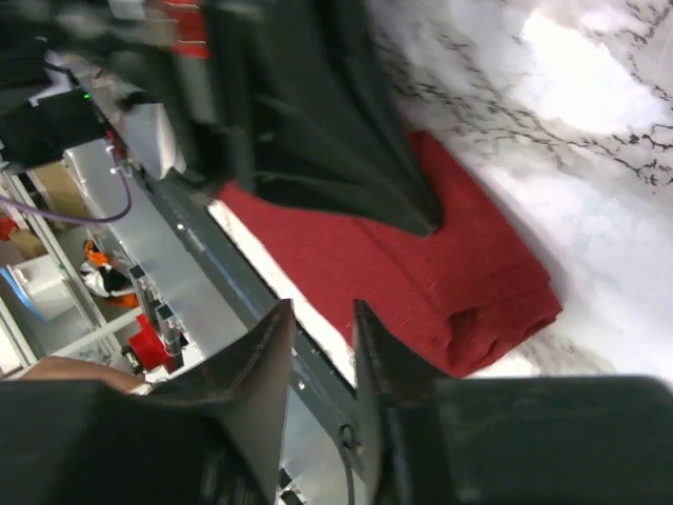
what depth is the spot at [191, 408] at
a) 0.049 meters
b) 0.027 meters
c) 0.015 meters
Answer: a
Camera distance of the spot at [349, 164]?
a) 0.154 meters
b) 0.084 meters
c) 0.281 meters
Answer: a
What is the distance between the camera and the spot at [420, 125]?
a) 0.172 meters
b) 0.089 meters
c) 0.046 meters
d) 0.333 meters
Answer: a
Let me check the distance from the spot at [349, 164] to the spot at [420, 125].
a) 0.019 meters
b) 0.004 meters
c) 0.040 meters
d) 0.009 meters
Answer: c
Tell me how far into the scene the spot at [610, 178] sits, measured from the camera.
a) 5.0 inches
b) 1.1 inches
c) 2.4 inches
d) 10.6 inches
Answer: a
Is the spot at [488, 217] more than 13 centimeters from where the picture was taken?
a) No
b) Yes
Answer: b
